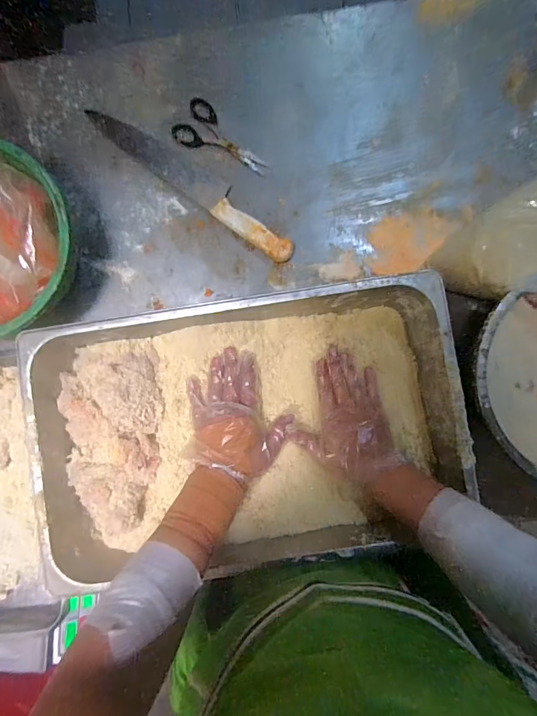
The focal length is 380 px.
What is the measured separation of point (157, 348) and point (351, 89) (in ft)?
1.654

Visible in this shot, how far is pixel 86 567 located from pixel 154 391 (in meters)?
0.253

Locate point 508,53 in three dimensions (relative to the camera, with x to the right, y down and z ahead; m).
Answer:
(0.379, -0.482, 0.596)

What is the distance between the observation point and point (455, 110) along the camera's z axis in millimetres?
596

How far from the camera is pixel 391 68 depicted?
1.963 feet

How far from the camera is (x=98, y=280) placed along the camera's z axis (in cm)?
58.1

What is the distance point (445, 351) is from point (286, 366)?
214 mm

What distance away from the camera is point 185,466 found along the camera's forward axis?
0.528 meters

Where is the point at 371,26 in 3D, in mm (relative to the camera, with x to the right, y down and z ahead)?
(166, -535, 609)

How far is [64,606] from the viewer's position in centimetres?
53.0

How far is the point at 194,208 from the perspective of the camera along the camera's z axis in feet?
1.905

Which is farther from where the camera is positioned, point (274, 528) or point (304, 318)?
point (304, 318)

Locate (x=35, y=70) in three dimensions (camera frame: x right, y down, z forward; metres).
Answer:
(-0.369, -0.455, 0.597)

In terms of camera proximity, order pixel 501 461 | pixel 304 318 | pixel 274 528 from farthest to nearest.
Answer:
pixel 304 318
pixel 274 528
pixel 501 461

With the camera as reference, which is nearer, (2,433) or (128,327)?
(128,327)

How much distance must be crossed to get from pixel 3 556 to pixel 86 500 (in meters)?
0.210

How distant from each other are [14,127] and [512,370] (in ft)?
2.660

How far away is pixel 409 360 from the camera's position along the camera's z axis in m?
0.543

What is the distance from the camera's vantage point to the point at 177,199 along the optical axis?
22.98 inches

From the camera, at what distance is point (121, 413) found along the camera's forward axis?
0.514 metres

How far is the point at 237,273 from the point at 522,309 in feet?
1.266

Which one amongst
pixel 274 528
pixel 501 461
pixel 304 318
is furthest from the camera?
pixel 304 318

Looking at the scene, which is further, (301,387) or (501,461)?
(301,387)
